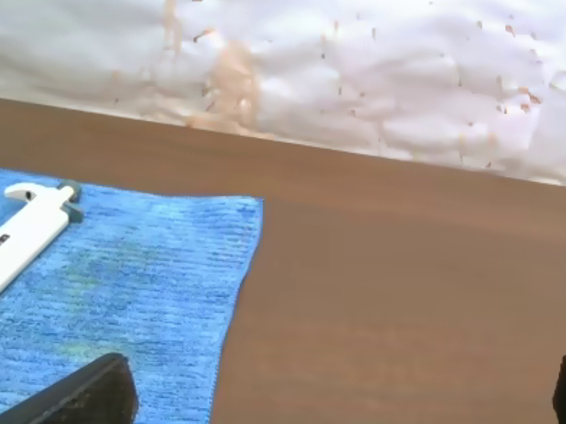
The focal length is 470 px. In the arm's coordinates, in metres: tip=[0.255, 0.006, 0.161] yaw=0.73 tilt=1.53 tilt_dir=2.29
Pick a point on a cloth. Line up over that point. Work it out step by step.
Cloth: pixel (127, 296)
Where the gripper would land: below the picture
Gap right in the picture ~ -0.134 m
Gap up in the picture ~ 0.184 m
Picture right, in the arm's axes = (cos(yaw), sin(yaw)) = (cos(0.73), sin(0.73)) = (0.745, 0.667)
Picture up, in the arm's axes = (-sin(yaw), cos(yaw)) = (-0.667, 0.745)
Move = gap right * picture right + gap up * picture up = -0.134 * (0.745, 0.667) + 0.184 * (-0.667, 0.745) = (-0.223, 0.048) m
New position = tip + move = (0.255, 0.006) + (-0.223, 0.048) = (0.032, 0.054) m
Length of the move = sqrt((-0.223)**2 + 0.048**2) = 0.228 m
Lined up to begin with (within 0.02 m)? 0.228 >= 0.02, so no
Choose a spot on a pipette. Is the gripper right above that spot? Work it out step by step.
Pipette: pixel (3, 244)
Where the gripper would land: below the picture
Gap right in the picture ~ -0.227 m
Gap up in the picture ~ 0.194 m
Picture right, in the arm's axes = (cos(yaw), sin(yaw)) = (cos(0.73), sin(0.73)) = (0.745, 0.667)
Picture up, in the arm's axes = (-sin(yaw), cos(yaw)) = (-0.667, 0.745)
Move = gap right * picture right + gap up * picture up = -0.227 * (0.745, 0.667) + 0.194 * (-0.667, 0.745) = (-0.299, -0.007) m
New position = tip + move = (0.255, 0.006) + (-0.299, -0.007) = (-0.044, -0.001) m
Length of the move = sqrt((-0.299)**2 + (-0.007)**2) = 0.299 m
Lined up (within 0.02 m)? 0.299 >= 0.02, so no
